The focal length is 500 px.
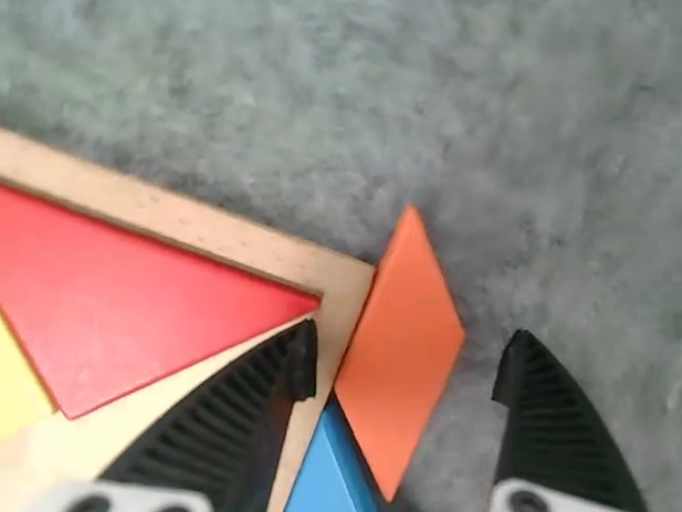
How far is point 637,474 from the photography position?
12.9 cm

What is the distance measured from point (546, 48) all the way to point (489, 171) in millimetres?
31

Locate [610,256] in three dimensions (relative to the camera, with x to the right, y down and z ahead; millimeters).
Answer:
(66, 0, 122)

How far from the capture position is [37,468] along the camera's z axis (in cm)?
13.4

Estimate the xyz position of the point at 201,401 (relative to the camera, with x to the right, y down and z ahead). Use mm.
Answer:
(-26, 27, 94)

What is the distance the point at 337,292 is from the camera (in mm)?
118

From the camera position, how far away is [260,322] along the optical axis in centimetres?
11.8

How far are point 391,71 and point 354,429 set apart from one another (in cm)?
8.7

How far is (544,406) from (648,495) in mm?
66

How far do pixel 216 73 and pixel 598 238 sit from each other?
0.329 feet

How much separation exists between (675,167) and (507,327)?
55mm

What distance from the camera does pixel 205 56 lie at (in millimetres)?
119

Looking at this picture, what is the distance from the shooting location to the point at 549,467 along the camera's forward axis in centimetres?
8.1

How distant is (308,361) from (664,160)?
0.097 meters

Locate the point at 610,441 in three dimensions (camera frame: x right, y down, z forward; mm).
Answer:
(46, 32, 85)

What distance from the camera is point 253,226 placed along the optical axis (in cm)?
11.5

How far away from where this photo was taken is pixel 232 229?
11.6cm

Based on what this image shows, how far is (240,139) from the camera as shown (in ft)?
0.398
